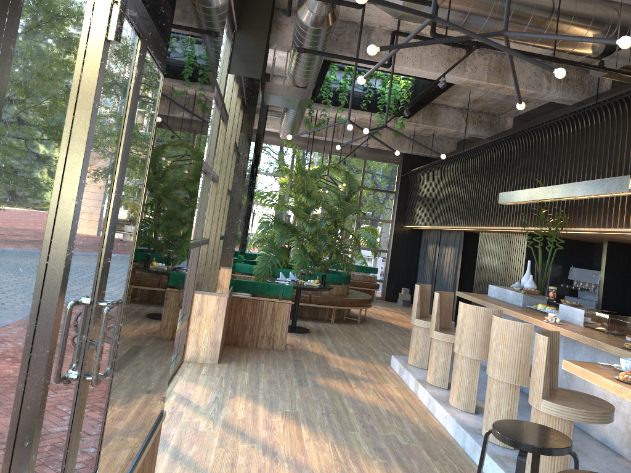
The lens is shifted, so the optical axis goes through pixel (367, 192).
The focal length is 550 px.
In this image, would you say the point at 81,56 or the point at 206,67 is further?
the point at 206,67

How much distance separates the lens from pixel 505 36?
311cm

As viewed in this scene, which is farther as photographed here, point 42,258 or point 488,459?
point 488,459

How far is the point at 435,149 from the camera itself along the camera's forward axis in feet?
47.3

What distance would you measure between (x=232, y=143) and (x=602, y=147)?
430 cm

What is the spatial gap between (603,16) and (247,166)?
156 inches

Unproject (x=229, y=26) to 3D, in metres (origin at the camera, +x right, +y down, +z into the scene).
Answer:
(-1.53, -1.83, 6.04)

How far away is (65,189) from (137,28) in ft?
1.44

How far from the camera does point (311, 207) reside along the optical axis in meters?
10.8

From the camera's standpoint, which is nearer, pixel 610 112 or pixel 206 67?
pixel 206 67

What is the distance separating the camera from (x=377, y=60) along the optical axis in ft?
24.3

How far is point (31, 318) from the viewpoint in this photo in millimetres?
1306

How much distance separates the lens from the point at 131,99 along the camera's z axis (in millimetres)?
1375

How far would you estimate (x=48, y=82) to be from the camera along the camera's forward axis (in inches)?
52.8

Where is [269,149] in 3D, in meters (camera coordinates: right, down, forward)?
(-2.60, -1.15, 14.51)

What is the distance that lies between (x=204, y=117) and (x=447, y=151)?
12585mm

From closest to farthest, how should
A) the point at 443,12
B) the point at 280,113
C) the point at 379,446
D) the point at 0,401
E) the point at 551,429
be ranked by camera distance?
1. the point at 0,401
2. the point at 551,429
3. the point at 379,446
4. the point at 443,12
5. the point at 280,113

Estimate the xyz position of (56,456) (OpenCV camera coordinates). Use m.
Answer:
(-0.74, 0.63, 1.30)

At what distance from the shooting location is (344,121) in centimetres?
604

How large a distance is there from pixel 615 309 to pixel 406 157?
26.0ft

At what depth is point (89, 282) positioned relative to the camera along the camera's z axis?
1333 mm

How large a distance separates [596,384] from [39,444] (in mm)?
2604

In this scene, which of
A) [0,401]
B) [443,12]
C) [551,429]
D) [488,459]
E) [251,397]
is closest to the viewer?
[0,401]
